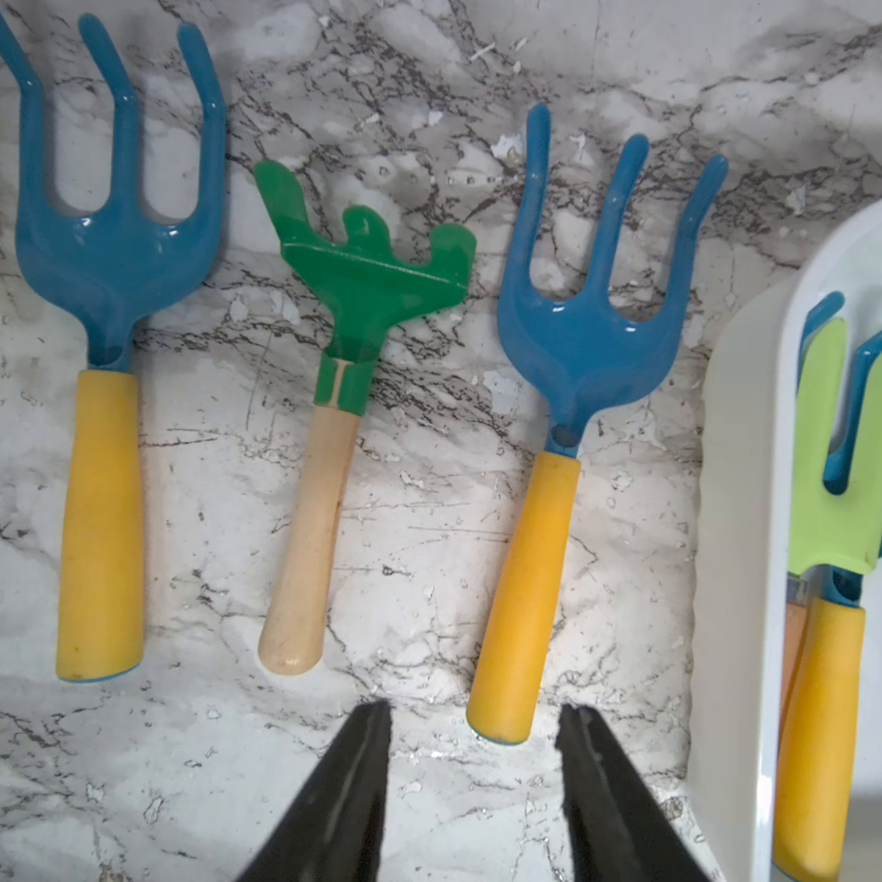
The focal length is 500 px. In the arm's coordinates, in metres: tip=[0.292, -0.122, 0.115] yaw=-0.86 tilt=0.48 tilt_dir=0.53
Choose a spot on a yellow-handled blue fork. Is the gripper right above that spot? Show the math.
Yellow-handled blue fork: pixel (569, 398)
Where the gripper would land: (447, 580)
Offset right in the image ≈ 0.047 m
Offset up in the image ≈ 0.068 m
Image right, in the arm's axes = (cos(yaw), sin(yaw)) = (cos(-0.86), sin(-0.86)) = (0.652, -0.758)
Image up, in the arm's axes = (-sin(yaw), cos(yaw)) = (0.758, 0.652)
Move = offset right * image right + offset up * image up = 0.047 * (0.652, -0.758) + 0.068 * (0.758, 0.652) = (0.082, 0.009) m
Goal = tip + move = (0.292, -0.122) + (0.082, 0.009) = (0.374, -0.113) m
Length of the move = sqrt(0.082^2 + 0.009^2) = 0.082 m
Lined up (within 0.02 m)? 0.082 >= 0.02, so no
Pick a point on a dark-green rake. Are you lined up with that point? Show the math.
Dark-green rake: pixel (349, 306)
Where the gripper would land: (447, 580)
Offset right in the image ≈ -0.037 m
Offset up in the image ≈ 0.100 m
Image right, in the arm's axes = (cos(yaw), sin(yaw)) = (cos(-0.86), sin(-0.86)) = (0.652, -0.758)
Image up, in the arm's axes = (-sin(yaw), cos(yaw)) = (0.758, 0.652)
Move = offset right * image right + offset up * image up = -0.037 * (0.652, -0.758) + 0.100 * (0.758, 0.652) = (0.052, 0.093) m
Goal = tip + move = (0.292, -0.122) + (0.052, 0.093) = (0.344, -0.029) m
Length of the move = sqrt(0.052^2 + 0.093^2) = 0.107 m
Lined up (within 0.02 m)? 0.107 >= 0.02, so no
